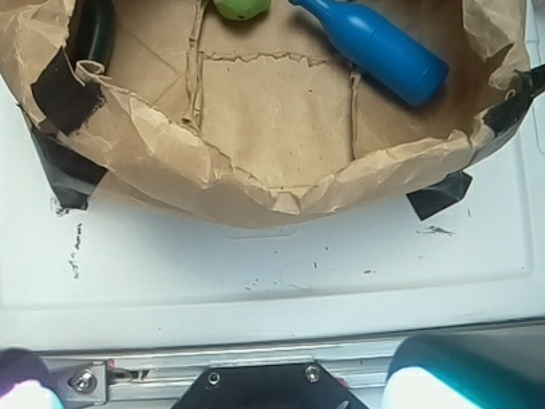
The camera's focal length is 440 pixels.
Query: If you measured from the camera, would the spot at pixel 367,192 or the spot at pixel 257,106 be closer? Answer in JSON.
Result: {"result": "spot at pixel 367,192"}
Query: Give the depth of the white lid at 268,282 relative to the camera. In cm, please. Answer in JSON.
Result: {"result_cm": 28.9}
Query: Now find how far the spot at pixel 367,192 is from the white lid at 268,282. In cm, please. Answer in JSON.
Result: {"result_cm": 13.1}
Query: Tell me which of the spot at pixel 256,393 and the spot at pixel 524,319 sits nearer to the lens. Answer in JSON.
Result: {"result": "spot at pixel 256,393"}
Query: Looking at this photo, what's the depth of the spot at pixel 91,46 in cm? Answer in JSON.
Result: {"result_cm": 27.4}
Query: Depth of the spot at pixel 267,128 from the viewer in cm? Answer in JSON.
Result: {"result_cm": 30.2}
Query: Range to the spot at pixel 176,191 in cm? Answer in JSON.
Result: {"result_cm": 18.0}
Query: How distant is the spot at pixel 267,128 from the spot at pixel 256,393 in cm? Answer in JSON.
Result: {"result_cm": 17.0}
